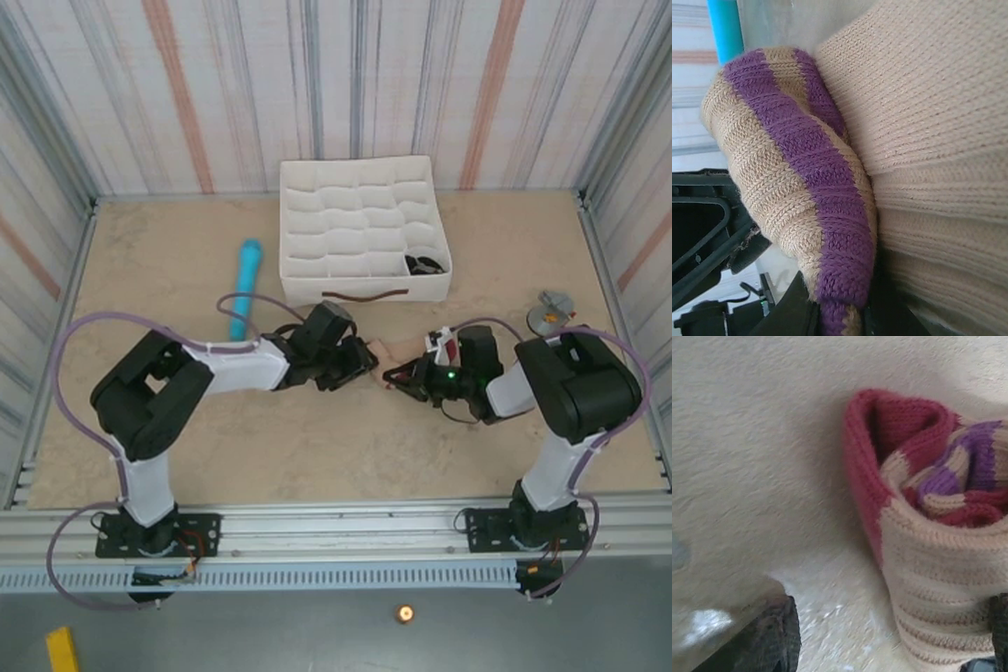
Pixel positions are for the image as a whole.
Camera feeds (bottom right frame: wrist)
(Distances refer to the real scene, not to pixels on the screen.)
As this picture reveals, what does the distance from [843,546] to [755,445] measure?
0.123 feet

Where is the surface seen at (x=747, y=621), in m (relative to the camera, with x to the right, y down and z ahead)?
(-0.022, 0.028, 0.096)

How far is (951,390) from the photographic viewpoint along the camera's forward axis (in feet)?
0.372

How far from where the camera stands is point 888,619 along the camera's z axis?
12.2cm

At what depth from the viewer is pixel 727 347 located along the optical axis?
0.078 meters

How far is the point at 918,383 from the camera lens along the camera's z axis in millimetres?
106

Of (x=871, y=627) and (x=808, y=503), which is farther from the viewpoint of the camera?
(x=871, y=627)

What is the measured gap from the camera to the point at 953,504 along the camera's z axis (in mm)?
90

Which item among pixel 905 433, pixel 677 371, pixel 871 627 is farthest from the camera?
pixel 871 627

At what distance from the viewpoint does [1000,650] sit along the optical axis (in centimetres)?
8.1

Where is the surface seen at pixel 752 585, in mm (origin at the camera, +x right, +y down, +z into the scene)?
(-21, 19, 94)

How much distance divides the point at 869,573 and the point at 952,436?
0.154 feet

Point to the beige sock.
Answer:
(979, 543)

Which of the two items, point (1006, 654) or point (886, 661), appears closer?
point (1006, 654)

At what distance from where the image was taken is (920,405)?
3.70 inches

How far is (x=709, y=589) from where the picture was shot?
0.089 m

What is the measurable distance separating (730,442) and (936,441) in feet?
0.160

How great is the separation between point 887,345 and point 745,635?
0.077 m
